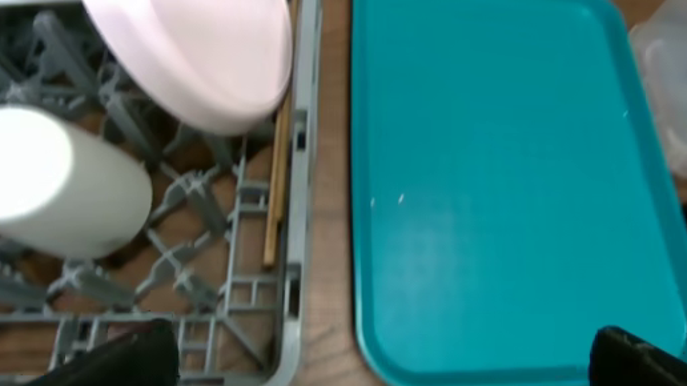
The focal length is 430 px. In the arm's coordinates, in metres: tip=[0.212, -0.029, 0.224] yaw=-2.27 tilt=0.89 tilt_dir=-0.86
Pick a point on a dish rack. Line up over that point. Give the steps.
Dish rack: pixel (45, 306)
Where the gripper would land: (317, 368)
Gap right in the picture ≈ -0.177 m
Gap up in the picture ≈ 0.033 m
Picture right, in the arm's axes = (cos(yaw), sin(yaw)) = (cos(-2.27), sin(-2.27)) = (-0.644, -0.765)
Picture up, in the arm's axes = (-sin(yaw), cos(yaw)) = (0.765, -0.644)
Move = gap right · picture right + gap up · picture up = -0.177 · (-0.644, -0.765) + 0.033 · (0.765, -0.644) = (0.139, 0.114) m
Goal = tip + move = (0.212, -0.029) + (0.139, 0.114) = (0.351, 0.085) m
Length of the move = √(0.139² + 0.114²) = 0.180 m
Already lined up (within 0.02 m)? 0.180 ≥ 0.02, so no
